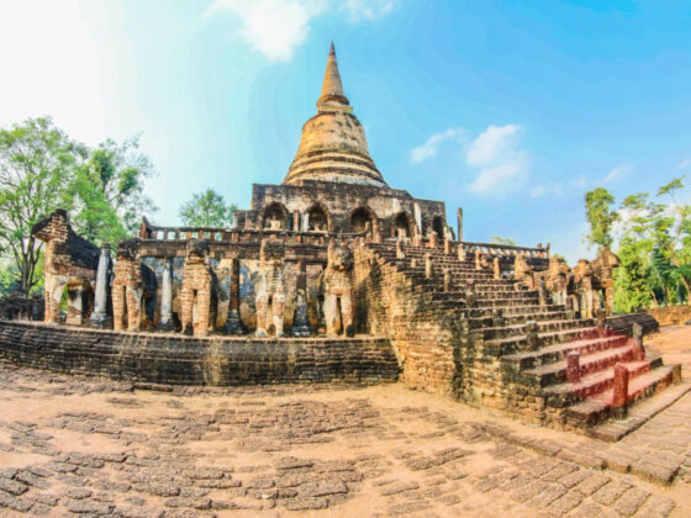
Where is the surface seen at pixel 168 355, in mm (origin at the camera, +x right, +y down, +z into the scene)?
(-4005, 2184, 8370)

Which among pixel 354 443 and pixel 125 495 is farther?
pixel 354 443

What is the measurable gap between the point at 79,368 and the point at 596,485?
9847 mm

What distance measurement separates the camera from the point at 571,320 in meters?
10.2

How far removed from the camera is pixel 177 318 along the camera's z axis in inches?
495

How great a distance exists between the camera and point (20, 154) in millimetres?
19789

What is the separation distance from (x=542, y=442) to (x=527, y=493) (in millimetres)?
1426

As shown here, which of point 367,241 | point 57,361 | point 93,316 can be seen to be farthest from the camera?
point 367,241

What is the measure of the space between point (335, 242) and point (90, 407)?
6594 millimetres

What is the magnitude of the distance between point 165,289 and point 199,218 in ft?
73.5

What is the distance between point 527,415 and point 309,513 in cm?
410

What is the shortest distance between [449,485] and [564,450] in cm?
178

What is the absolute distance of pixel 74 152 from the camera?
23732 millimetres

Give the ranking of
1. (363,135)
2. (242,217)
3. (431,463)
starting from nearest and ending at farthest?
1. (431,463)
2. (242,217)
3. (363,135)

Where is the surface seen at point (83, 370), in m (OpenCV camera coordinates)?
(-6.02, 2.56, 8.44)

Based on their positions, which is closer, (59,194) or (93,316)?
(93,316)

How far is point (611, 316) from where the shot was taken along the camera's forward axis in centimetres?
1726

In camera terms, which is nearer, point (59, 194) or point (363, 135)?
point (59, 194)

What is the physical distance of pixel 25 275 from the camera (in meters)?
20.2

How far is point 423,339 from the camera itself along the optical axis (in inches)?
341

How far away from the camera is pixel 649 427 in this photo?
583 cm

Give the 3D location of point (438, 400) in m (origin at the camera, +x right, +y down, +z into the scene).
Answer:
(1.88, 2.87, 7.72)

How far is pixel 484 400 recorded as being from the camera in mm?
6957
